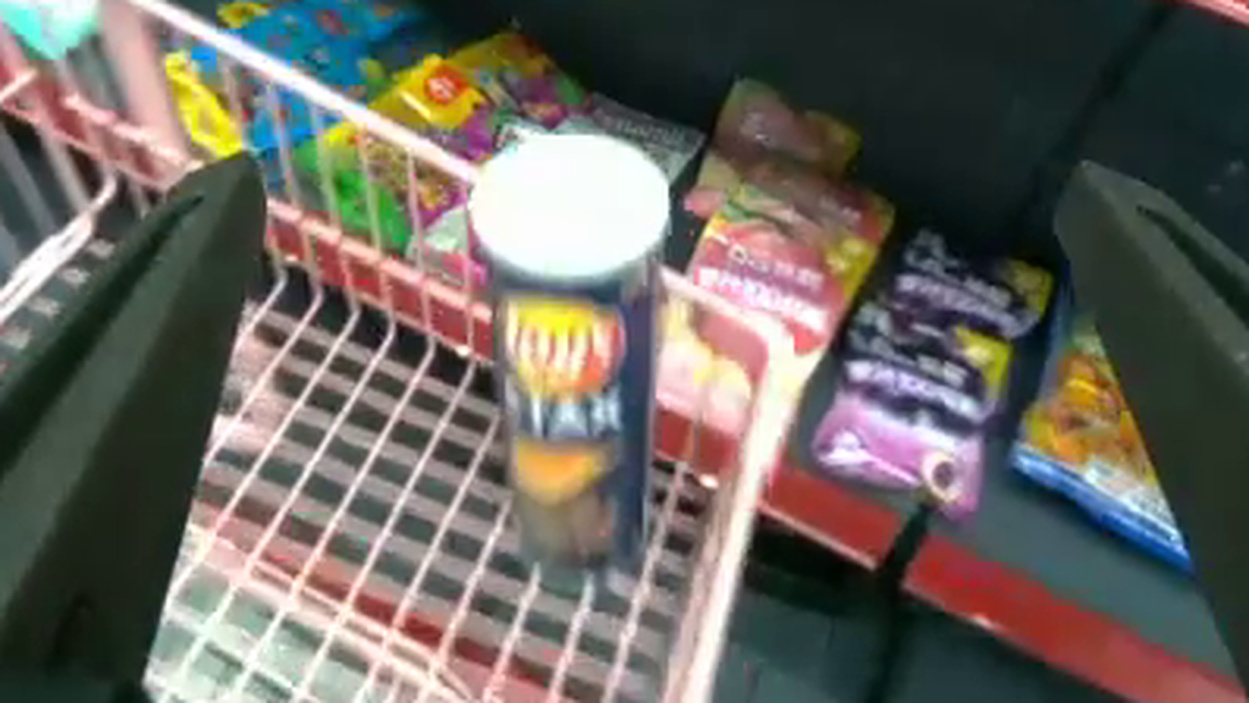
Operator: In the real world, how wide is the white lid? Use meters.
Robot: 0.069 m.
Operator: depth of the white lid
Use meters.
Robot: 0.357 m.
